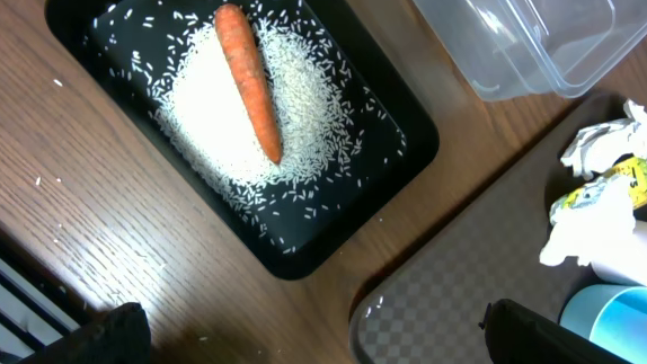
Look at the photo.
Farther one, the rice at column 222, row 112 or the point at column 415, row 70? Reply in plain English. Between the rice at column 222, row 112 and the point at column 415, row 70, the greater distance from the camera belongs to the point at column 415, row 70.
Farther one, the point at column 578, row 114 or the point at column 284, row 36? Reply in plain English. Between the point at column 578, row 114 and the point at column 284, row 36, the greater distance from the camera belongs to the point at column 578, row 114.
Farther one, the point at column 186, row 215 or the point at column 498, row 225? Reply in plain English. Between the point at column 186, row 215 and the point at column 498, row 225, the greater distance from the camera belongs to the point at column 498, row 225.
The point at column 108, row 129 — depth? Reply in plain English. The z-distance from the camera to the point at column 108, row 129 is 28.4 cm.
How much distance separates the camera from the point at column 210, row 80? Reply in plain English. The scene depth at the point at column 210, row 80 is 29.9 cm.
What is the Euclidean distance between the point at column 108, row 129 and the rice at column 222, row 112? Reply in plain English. distance from the point at column 108, row 129 to the rice at column 222, row 112 is roughly 8.9 cm
